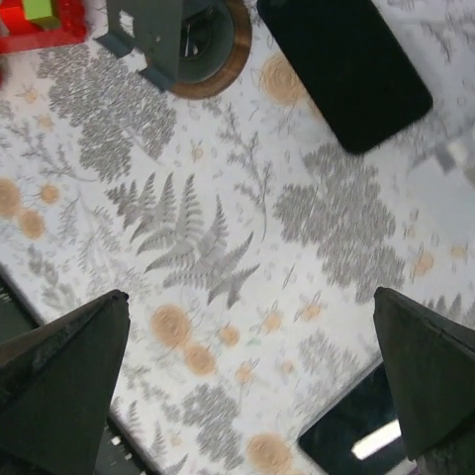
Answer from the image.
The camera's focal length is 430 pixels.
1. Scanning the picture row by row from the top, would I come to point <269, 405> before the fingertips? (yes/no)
no
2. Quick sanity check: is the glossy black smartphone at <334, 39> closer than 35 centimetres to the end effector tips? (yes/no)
yes
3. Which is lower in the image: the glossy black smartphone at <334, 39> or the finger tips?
the finger tips
